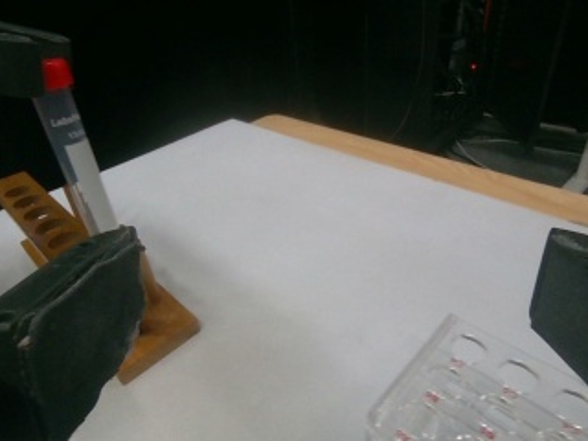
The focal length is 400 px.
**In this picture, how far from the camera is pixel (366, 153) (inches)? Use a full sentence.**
The depth of pixel (366, 153) is 23.5 in.

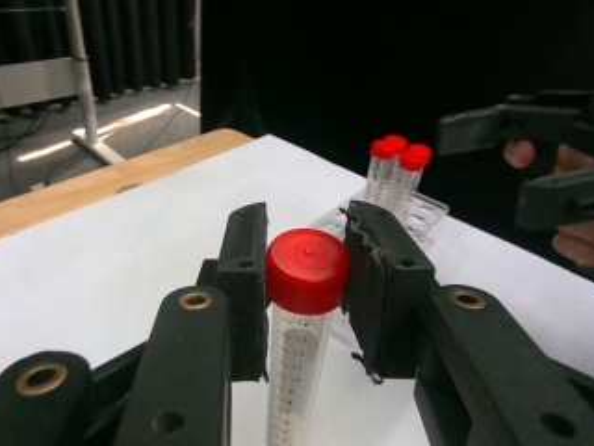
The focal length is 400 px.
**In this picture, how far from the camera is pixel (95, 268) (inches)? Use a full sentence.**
The depth of pixel (95, 268) is 14.5 in.

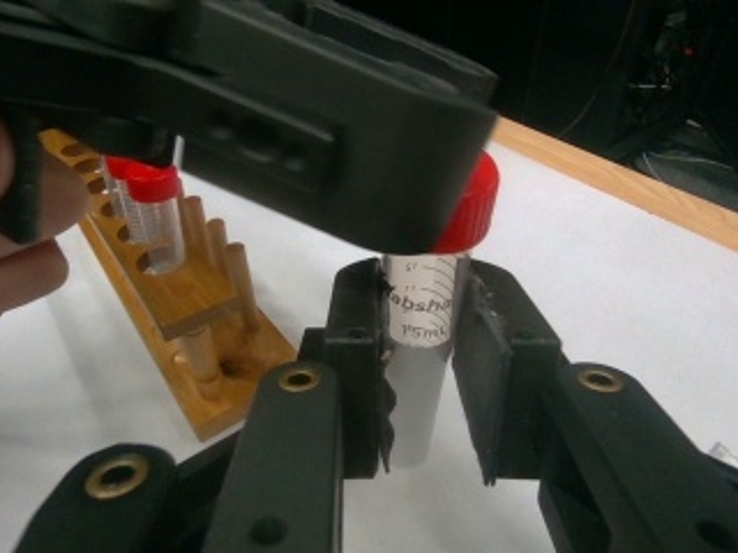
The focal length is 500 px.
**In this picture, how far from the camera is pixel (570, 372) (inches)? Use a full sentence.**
The depth of pixel (570, 372) is 3.3 in.

